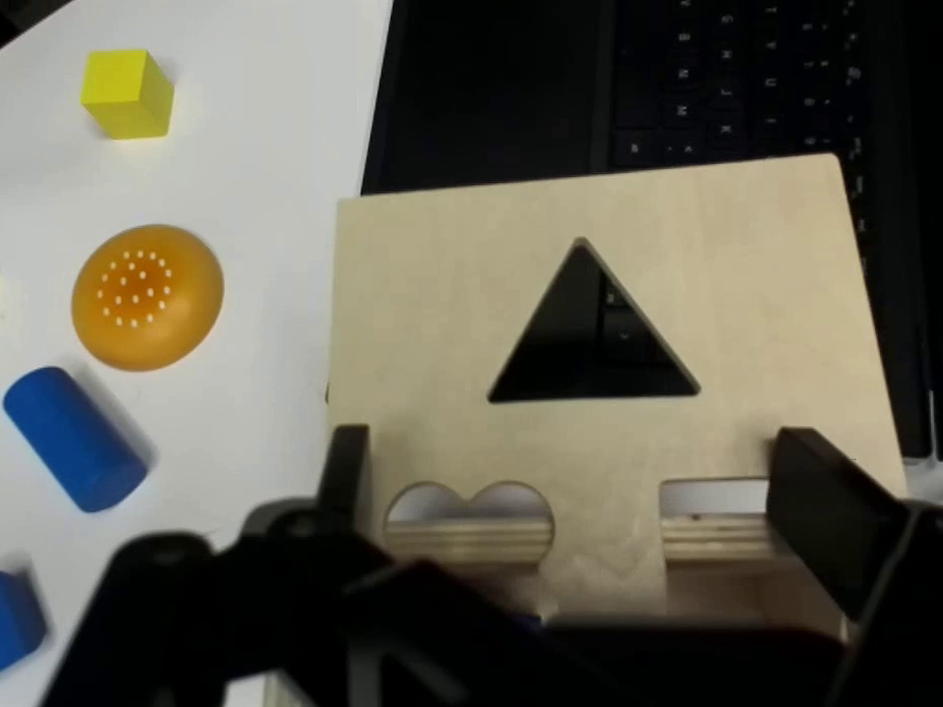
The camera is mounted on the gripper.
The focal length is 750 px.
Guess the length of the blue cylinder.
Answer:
0.066m
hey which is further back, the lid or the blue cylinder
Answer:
the blue cylinder
